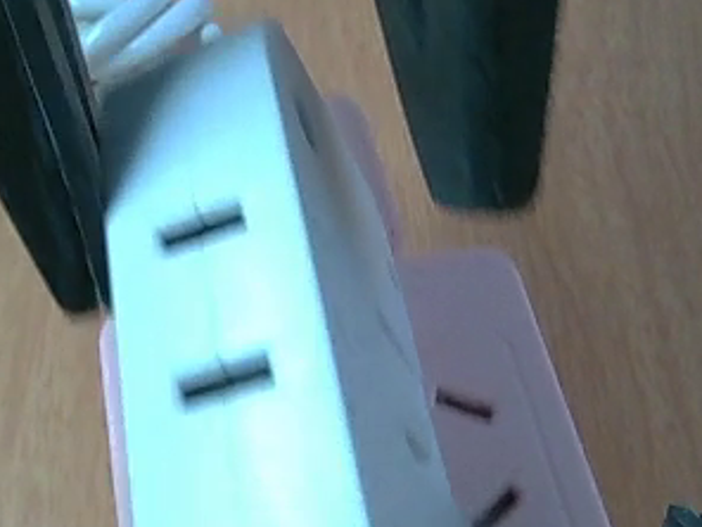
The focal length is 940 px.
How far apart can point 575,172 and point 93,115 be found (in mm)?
199

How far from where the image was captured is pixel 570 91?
0.898ft

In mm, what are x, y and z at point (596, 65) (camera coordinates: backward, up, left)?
(-279, 57, -70)

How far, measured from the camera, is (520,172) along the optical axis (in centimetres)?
8.2

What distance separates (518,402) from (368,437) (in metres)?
0.06

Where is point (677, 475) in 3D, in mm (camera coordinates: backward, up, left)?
(-217, -46, -71)

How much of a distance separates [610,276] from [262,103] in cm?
18.3

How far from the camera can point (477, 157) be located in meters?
0.08

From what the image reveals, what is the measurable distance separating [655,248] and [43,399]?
0.513ft

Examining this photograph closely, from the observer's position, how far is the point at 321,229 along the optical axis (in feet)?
0.24

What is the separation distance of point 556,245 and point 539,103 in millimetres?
171

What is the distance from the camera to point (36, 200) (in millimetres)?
72

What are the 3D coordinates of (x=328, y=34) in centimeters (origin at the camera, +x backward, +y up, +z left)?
(-27.9, 6.8, 0.7)

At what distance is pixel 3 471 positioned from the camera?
0.20 metres

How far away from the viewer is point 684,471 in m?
0.22

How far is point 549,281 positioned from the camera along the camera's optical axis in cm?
24.1

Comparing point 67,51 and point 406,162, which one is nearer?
point 67,51

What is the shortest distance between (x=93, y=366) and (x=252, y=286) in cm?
16.4

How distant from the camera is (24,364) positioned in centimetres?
21.8
